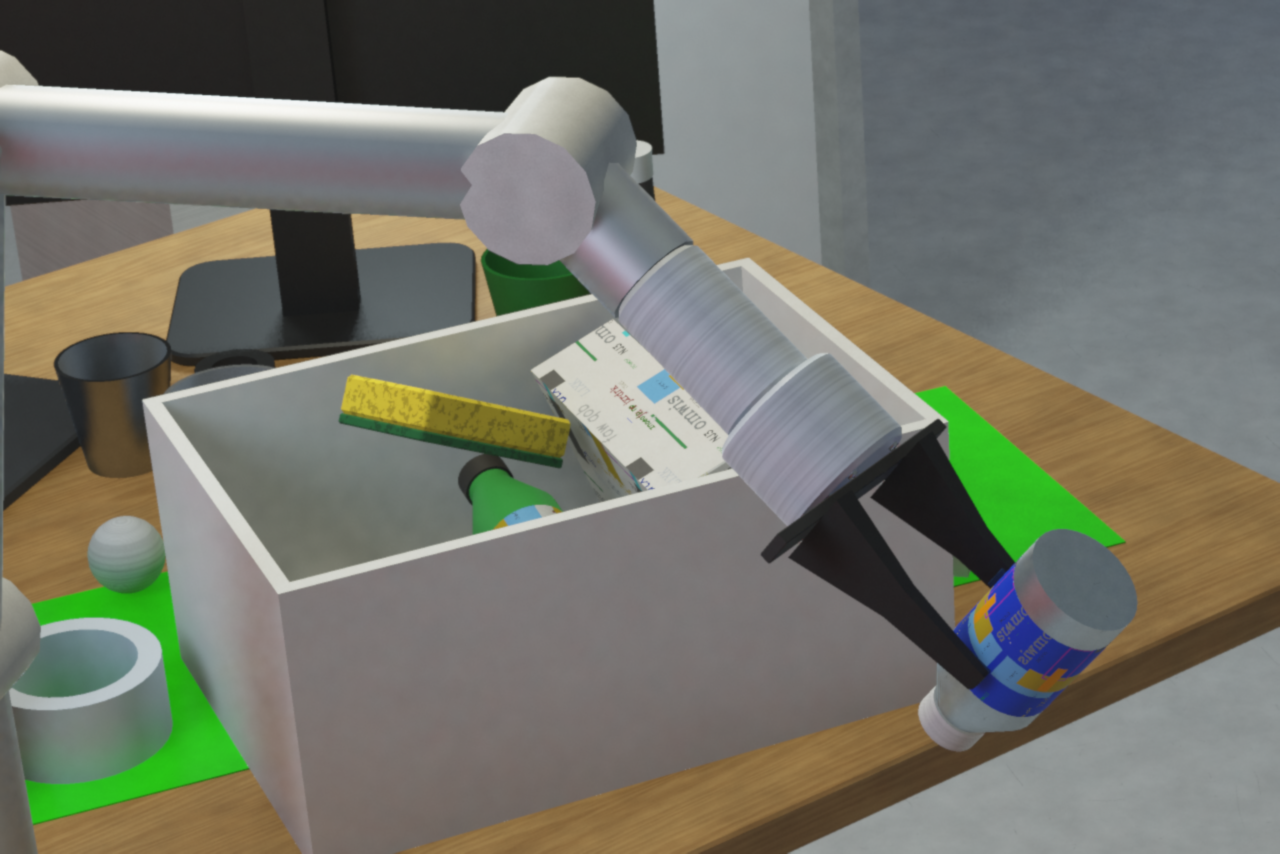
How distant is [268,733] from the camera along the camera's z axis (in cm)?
179.3

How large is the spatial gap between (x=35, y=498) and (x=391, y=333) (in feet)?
0.985

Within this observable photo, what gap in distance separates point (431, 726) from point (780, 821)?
19.5 cm

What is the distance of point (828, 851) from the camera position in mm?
3387

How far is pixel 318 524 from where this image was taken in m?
1.973

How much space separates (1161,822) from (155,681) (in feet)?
5.683

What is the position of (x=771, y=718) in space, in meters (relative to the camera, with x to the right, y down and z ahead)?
(0.072, 0.160, 1.842)

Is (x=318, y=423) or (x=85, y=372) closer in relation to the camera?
(x=318, y=423)

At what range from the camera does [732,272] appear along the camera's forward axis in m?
2.018

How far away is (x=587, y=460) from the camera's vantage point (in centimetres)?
196.6

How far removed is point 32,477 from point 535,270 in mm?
381

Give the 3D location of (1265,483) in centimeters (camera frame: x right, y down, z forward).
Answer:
(39.0, 3.5, 208.7)

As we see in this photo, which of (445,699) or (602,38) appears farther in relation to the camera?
(602,38)

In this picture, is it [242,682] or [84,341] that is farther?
[84,341]

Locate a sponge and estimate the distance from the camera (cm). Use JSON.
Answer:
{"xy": [454, 421], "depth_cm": 184.2}

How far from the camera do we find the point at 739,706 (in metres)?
1.830

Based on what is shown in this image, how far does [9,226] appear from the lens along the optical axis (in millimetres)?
5050

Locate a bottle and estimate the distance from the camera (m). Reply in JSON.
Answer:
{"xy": [1032, 637], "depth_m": 1.414}

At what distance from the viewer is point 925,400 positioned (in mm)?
2222
